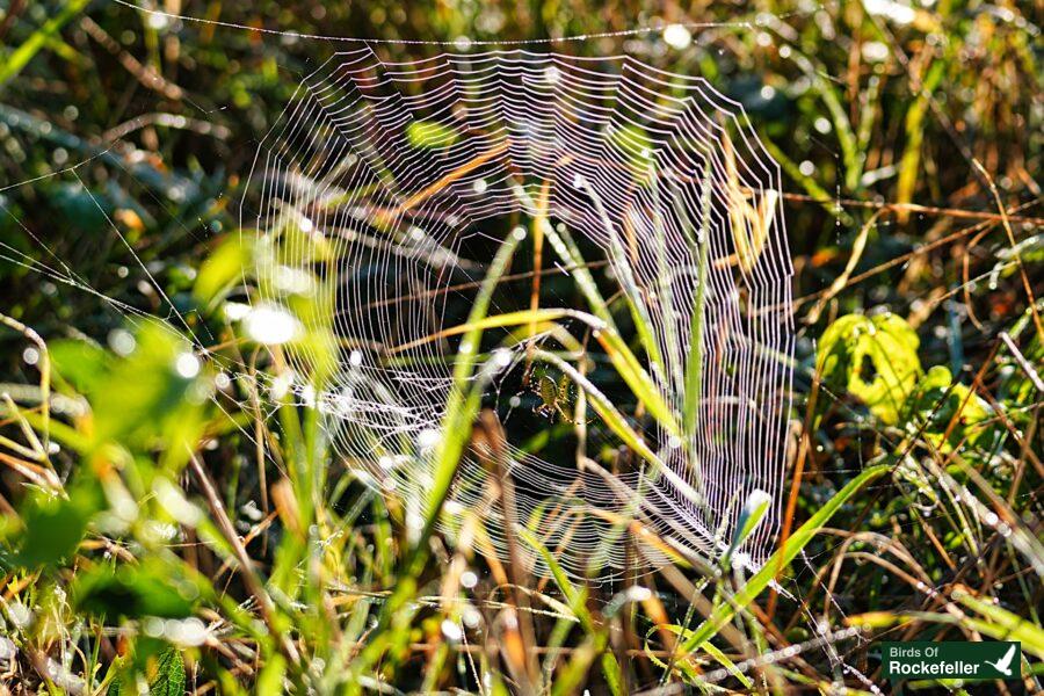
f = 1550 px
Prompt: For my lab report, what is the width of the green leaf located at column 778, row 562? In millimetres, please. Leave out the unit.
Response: 8

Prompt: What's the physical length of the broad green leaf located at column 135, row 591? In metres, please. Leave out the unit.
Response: 0.051

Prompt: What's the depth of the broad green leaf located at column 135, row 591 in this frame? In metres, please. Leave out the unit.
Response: 0.622

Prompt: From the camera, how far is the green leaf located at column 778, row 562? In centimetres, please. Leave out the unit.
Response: 82.9

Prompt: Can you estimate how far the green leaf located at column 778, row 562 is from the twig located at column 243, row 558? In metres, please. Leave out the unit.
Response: 0.286

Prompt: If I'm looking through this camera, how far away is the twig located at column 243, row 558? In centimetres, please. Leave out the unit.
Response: 73.2

